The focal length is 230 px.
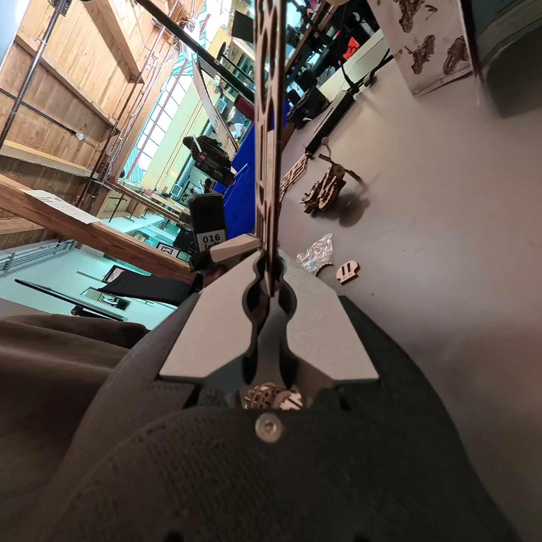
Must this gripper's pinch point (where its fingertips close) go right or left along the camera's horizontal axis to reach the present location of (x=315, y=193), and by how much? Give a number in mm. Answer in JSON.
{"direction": "right", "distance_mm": 62}

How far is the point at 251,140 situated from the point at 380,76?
21.02 inches

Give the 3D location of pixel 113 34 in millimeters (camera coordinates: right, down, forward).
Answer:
(-2636, -3968, 3816)

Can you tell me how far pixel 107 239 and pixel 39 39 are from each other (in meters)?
3.048

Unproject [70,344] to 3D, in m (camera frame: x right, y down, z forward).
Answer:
(-0.252, 0.093, 0.286)

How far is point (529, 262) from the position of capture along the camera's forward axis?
12.2cm

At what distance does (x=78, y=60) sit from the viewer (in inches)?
137.16

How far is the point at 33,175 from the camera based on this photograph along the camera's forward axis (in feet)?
12.197

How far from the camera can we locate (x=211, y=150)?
1358mm

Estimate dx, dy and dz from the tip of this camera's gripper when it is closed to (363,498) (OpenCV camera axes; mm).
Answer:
(17, 55, -112)

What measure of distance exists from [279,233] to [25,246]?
19.110 ft

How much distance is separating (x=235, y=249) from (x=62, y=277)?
559.9 centimetres

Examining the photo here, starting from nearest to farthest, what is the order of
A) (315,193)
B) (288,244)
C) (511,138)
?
1. (511,138)
2. (315,193)
3. (288,244)

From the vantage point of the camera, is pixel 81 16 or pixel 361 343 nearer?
pixel 361 343

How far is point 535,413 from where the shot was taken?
0.098 meters

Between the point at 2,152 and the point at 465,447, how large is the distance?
183.08 inches

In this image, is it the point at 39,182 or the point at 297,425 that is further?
the point at 39,182

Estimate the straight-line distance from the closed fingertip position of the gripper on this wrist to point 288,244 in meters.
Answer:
0.255

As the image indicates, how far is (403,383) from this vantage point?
63 millimetres

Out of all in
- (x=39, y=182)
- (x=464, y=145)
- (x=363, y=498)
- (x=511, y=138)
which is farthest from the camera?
(x=39, y=182)

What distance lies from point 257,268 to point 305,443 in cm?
7.7

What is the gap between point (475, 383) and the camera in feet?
0.389

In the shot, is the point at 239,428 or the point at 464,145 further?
the point at 464,145

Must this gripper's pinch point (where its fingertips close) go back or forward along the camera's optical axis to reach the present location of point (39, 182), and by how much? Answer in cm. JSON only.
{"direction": "forward", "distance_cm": 375.2}

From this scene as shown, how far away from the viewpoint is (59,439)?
205mm

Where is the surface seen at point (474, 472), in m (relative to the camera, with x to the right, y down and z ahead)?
(0.042, 0.042, 0.047)

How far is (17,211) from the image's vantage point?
1.577 metres
